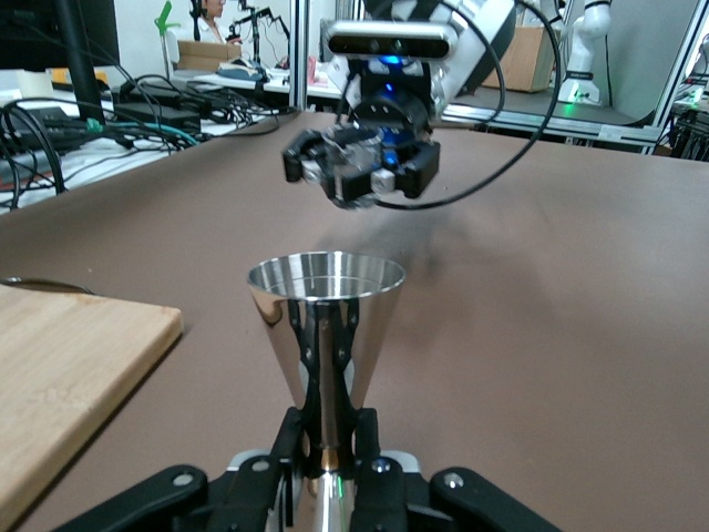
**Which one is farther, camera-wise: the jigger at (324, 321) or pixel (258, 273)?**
Pixel (258, 273)

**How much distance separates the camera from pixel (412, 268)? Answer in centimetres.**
Approx. 43.3 cm

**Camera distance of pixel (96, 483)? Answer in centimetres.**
Approx. 20.6 cm

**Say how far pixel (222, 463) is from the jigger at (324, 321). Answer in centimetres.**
Approx. 15.0 cm

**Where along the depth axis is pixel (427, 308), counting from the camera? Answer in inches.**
Approx. 14.5 in

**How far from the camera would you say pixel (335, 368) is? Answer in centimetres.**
Approx. 12.2 cm

